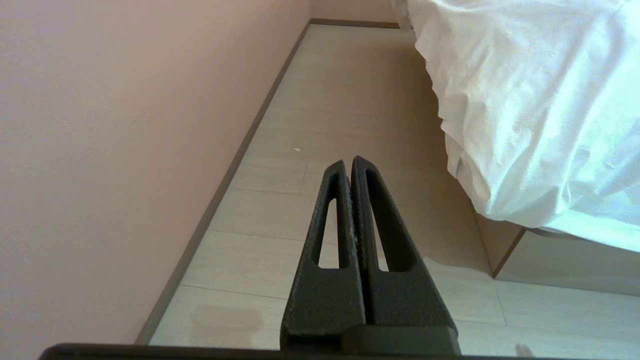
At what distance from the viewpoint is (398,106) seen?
5.291 ft

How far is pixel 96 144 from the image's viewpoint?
56.3 cm

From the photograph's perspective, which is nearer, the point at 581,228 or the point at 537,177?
the point at 537,177

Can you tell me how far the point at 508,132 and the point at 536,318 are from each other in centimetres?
58.4

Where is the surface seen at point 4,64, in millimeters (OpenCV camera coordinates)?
(-398, -151, 405)

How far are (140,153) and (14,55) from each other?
0.932 feet

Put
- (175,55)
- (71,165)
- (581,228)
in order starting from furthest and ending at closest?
(175,55), (581,228), (71,165)

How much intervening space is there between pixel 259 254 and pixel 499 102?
0.725 meters

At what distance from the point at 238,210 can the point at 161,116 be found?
428 millimetres

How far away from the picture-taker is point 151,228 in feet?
2.459

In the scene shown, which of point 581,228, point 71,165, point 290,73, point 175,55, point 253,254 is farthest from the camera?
point 290,73

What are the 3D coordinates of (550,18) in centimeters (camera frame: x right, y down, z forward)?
(38.1, -27.8, 53.7)

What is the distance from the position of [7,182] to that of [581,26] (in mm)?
849

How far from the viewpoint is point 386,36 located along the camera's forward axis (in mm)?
2346

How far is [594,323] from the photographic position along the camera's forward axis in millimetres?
823

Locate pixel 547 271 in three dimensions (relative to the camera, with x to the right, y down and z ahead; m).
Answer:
(0.602, 0.230, 0.862)

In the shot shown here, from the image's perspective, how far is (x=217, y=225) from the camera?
103.5 cm

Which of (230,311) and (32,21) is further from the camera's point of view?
(230,311)

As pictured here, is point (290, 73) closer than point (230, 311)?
No

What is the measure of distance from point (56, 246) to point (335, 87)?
147.2 centimetres

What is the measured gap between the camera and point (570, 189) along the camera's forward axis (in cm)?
52.8

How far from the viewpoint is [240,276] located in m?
0.906

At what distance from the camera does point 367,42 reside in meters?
2.240
